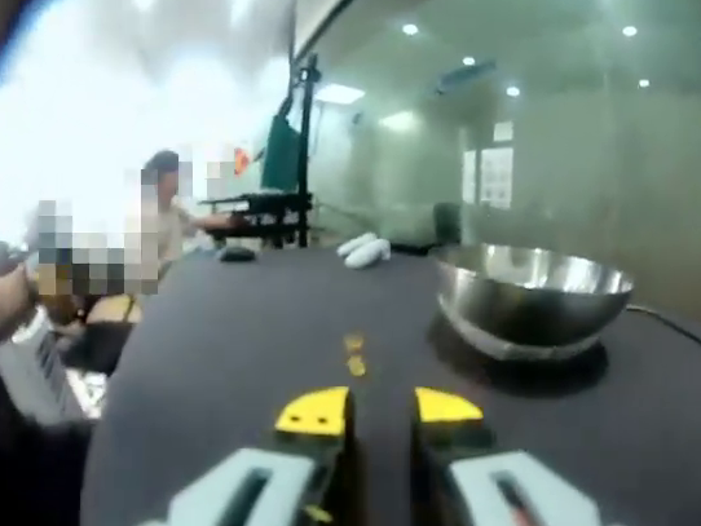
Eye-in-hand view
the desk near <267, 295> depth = 16 inches.
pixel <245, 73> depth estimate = 100 inches.
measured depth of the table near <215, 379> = 8 inches.
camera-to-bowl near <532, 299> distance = 5 inches.
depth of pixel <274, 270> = 21 inches.
